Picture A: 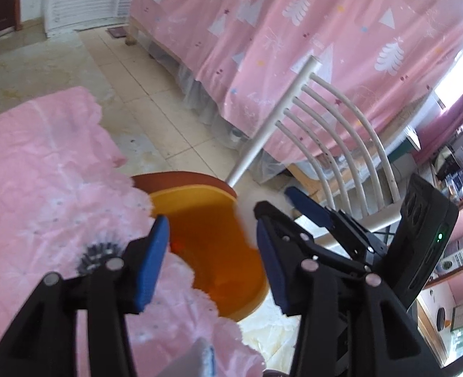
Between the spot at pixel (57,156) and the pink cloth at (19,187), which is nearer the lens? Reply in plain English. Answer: The pink cloth at (19,187).
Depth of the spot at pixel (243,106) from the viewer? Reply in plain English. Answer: Close to 110.4 centimeters.
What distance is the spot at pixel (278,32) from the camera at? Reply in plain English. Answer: Around 87.7 centimeters.
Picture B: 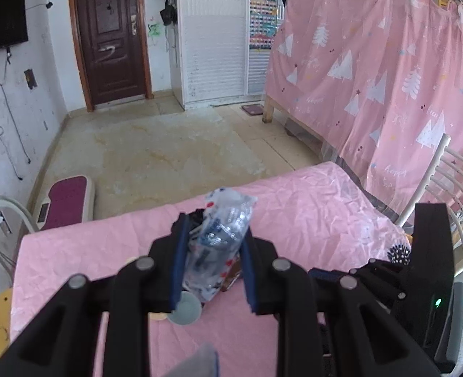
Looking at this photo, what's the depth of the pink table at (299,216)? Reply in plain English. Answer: Roughly 32.0 centimeters.
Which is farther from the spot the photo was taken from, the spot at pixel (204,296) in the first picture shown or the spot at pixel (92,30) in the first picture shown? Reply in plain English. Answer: The more distant is the spot at pixel (92,30) in the first picture shown.
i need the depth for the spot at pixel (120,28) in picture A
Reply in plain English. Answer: Estimated at 161.1 centimeters.
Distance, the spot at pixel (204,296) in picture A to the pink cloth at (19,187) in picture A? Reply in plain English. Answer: Best guess: 20.6 centimeters.
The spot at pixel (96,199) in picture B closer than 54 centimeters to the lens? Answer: No
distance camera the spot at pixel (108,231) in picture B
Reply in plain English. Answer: It's about 28.0 centimeters away.
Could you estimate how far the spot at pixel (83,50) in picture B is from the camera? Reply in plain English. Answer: Approximately 184.5 centimeters.
